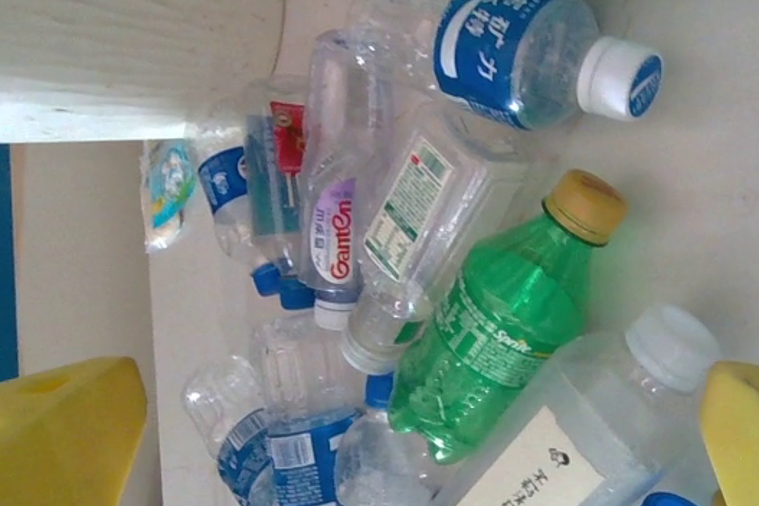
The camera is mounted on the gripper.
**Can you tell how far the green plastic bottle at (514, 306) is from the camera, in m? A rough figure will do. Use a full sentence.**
The range from the camera to the green plastic bottle at (514, 306) is 0.24m.

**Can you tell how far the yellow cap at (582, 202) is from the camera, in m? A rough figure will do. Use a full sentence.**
The range from the camera to the yellow cap at (582, 202) is 0.23m.

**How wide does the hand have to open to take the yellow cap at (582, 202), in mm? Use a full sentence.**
Measured across, the yellow cap at (582, 202) comes to 29mm.

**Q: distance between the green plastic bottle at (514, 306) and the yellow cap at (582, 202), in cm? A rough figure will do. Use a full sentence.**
The estimated distance from the yellow cap at (582, 202) to the green plastic bottle at (514, 306) is 5cm.

